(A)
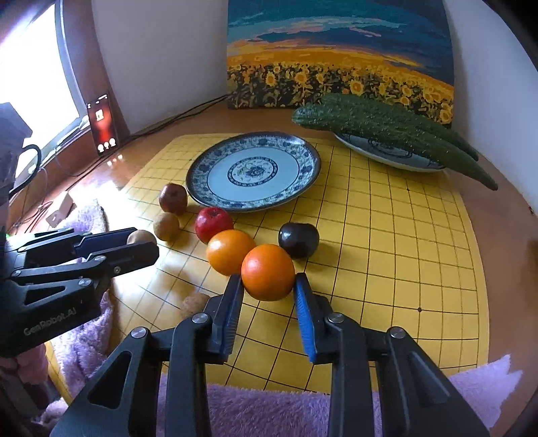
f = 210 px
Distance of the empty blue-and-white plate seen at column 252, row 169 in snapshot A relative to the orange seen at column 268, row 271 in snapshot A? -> 0.149 metres
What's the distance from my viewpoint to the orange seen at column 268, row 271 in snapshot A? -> 0.105 metres
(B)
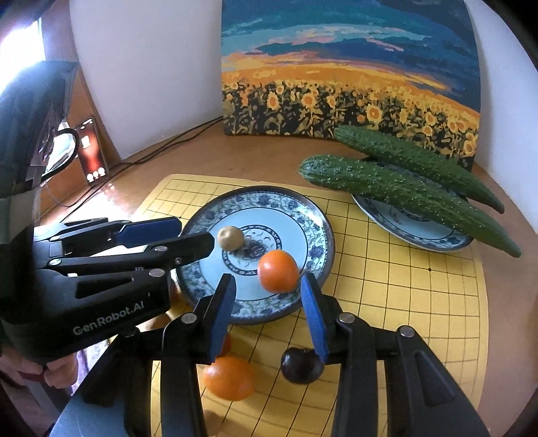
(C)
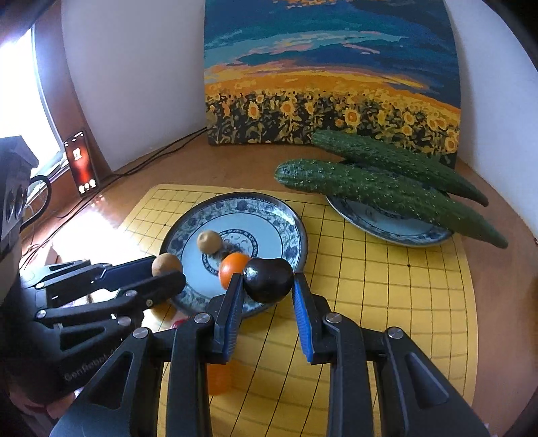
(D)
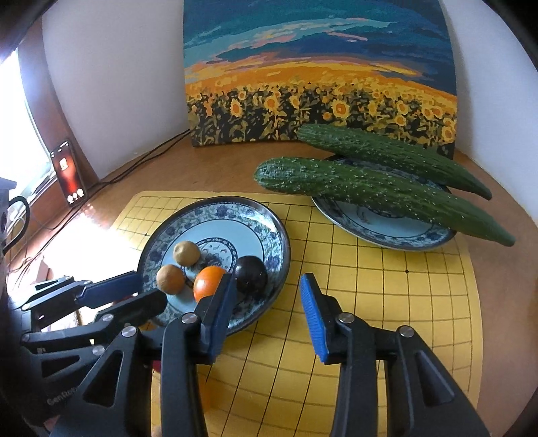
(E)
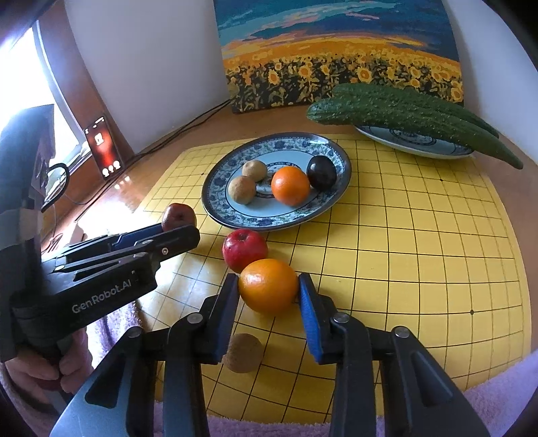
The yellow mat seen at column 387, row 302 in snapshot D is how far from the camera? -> 0.134 metres
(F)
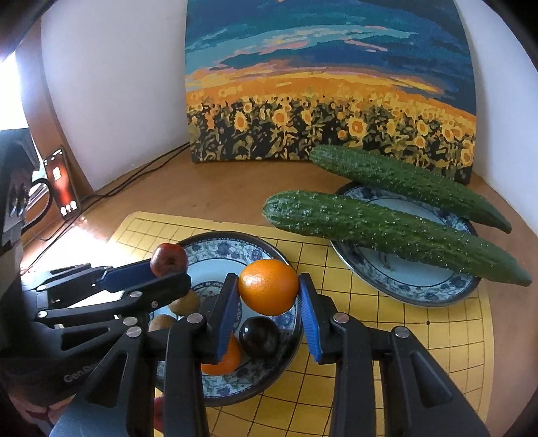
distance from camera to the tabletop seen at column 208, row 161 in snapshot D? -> 0.319 metres
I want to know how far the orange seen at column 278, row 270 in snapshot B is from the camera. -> 0.148 metres
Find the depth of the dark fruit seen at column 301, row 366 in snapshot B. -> 0.105 metres
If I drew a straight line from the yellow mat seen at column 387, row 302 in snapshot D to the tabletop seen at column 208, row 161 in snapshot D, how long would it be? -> 0.313 metres
